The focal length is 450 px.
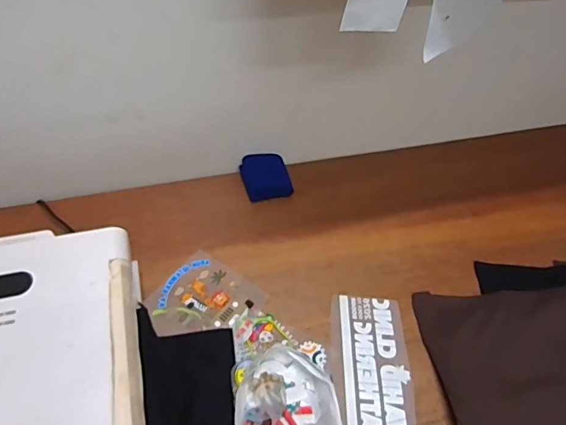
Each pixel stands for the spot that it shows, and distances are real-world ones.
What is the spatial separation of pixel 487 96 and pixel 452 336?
2.031ft

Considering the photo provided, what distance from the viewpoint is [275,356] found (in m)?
0.82

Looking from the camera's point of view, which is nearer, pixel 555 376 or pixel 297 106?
pixel 555 376

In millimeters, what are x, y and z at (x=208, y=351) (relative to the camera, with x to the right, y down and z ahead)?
(-136, 250, 839)

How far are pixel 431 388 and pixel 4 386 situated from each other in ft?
2.23

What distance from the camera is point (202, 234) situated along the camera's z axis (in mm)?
1031

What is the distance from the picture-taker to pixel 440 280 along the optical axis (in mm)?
988

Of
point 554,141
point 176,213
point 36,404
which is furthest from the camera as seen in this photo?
point 554,141

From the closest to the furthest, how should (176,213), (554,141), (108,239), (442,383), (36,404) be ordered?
1. (36,404)
2. (108,239)
3. (442,383)
4. (176,213)
5. (554,141)

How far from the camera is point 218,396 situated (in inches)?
30.85

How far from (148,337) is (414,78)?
81.0 centimetres

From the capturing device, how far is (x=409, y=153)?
121.6 cm

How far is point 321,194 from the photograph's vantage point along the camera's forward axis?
1.10 meters

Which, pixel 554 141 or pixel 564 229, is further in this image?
pixel 554 141

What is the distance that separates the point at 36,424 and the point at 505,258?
3.105 feet

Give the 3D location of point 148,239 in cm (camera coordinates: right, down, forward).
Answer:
(-29.9, 5.9, 100.3)

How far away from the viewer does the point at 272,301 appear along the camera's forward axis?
91.8 centimetres

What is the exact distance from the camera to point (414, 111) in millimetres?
1132

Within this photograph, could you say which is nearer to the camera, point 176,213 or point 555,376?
point 555,376

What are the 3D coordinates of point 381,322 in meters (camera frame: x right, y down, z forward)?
(0.191, 0.212, 0.918)

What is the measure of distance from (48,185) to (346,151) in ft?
2.42

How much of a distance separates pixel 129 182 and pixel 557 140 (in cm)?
116.9

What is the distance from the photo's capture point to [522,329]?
2.927 feet
